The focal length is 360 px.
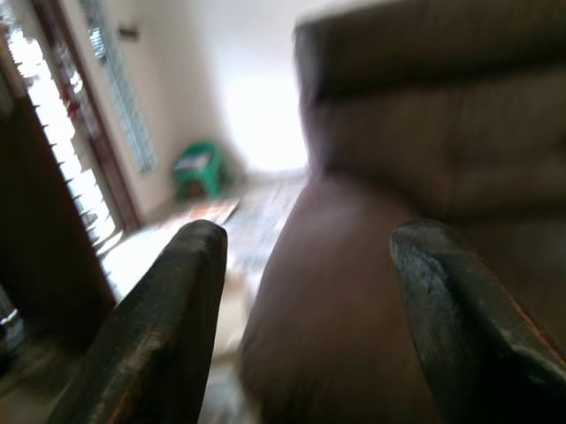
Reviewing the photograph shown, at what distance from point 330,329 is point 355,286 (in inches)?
2.72

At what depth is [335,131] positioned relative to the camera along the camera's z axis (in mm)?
818

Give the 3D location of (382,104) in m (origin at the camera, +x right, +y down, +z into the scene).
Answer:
(0.222, -0.233, 0.805)

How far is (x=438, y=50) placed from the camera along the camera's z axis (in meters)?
0.774

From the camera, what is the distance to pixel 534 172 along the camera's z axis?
0.766 meters

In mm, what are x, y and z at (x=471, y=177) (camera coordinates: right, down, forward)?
(410, -65, 776)

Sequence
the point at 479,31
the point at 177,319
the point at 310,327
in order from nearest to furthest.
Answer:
the point at 177,319
the point at 310,327
the point at 479,31

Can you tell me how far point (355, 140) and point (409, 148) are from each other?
11.8 centimetres

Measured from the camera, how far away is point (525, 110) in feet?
2.530

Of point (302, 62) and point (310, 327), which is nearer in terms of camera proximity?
point (310, 327)

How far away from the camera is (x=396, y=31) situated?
778 millimetres

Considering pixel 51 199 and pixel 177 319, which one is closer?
pixel 177 319

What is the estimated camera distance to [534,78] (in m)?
0.779

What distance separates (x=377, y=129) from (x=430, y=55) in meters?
0.195

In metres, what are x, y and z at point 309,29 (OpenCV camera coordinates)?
(0.059, -0.415, 0.833)

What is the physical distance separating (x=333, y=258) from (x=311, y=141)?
1.541 feet

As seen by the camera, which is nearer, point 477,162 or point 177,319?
point 177,319

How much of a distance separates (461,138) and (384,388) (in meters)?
0.637

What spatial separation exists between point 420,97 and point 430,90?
0.028 metres

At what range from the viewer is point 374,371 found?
12.28 inches

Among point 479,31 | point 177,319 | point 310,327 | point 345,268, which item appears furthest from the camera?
point 479,31

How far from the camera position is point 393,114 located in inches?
31.35

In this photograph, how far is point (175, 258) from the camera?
0.245 feet
